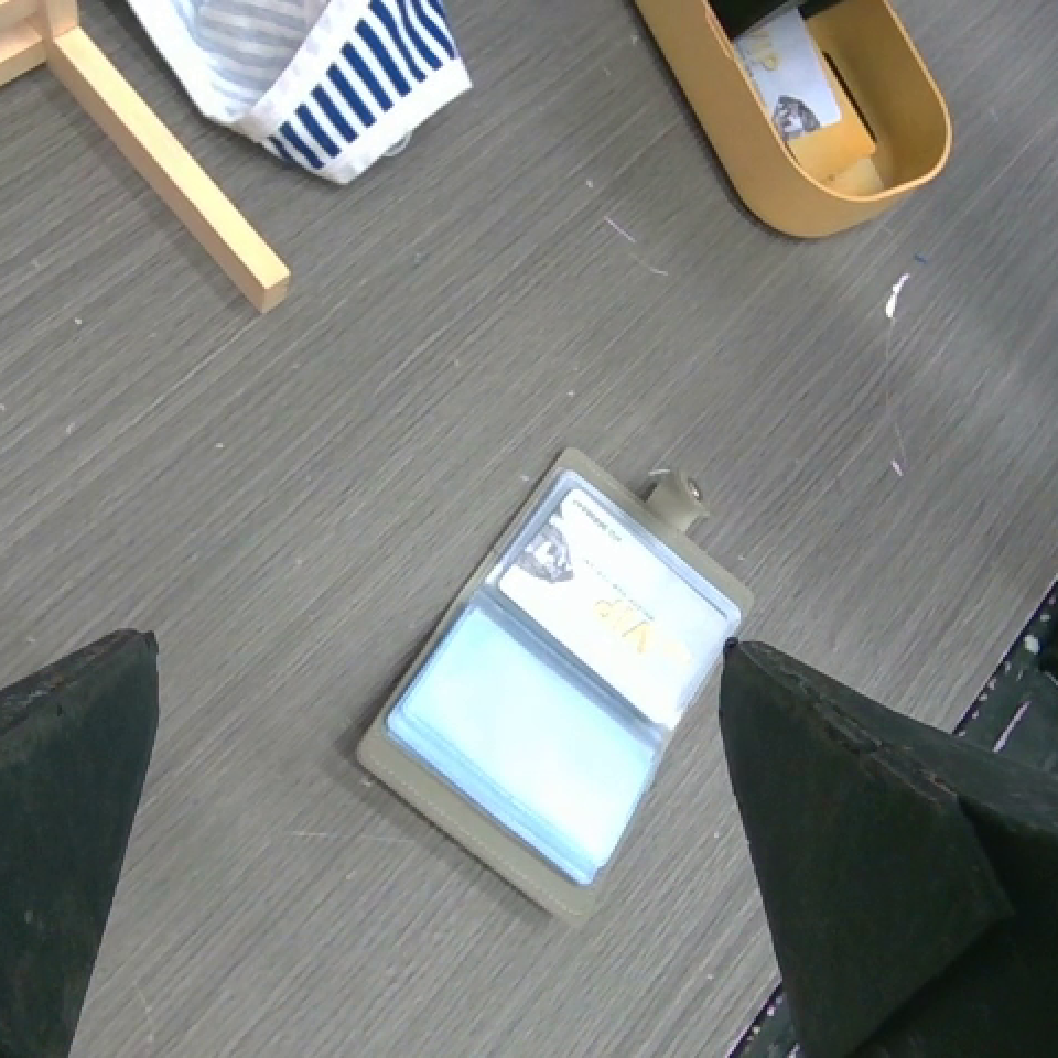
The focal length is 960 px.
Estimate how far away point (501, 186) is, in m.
0.419
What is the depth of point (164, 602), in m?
0.343
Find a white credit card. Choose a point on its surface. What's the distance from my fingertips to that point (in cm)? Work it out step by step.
Where the fingertips would meet: at (435, 649), depth: about 14.9 cm
White credit card: at (598, 589), depth: about 37.7 cm
Forward = object depth - fingertip depth = 37.7 - 14.9 = 22.8 cm
Right of the fingertips: about 6.1 cm
Down from the fingertips: about 0.4 cm
Distance = sqrt(forward^2 + right^2 + down^2) = sqrt(22.8^2 + 6.1^2 + 0.4^2) = 23.6 cm
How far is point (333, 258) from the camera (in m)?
0.390
